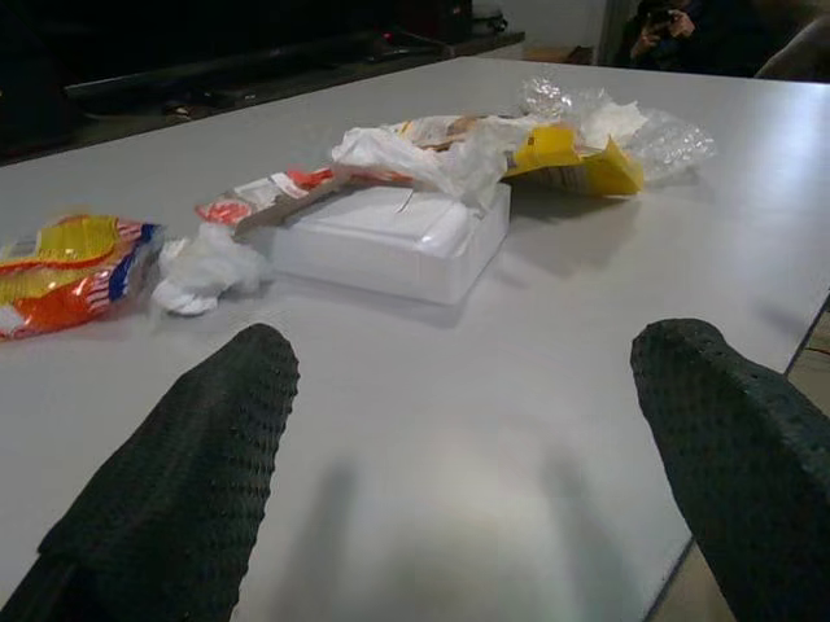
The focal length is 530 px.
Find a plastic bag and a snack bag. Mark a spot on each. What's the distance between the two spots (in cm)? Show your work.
Plastic bag: at (205, 266), depth: about 28.7 cm
Snack bag: at (65, 275), depth: about 29.8 cm
Offset in the image plane: about 8.4 cm
Depth offset = 29.8 - 28.7 = 1.1 cm
Distance = sqrt(offset in the image plane^2 + depth offset^2) = sqrt(8.4^2 + 1.1^2) = 8.5 cm
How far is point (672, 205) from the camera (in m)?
0.368
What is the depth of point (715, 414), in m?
0.076
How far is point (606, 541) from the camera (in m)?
0.165
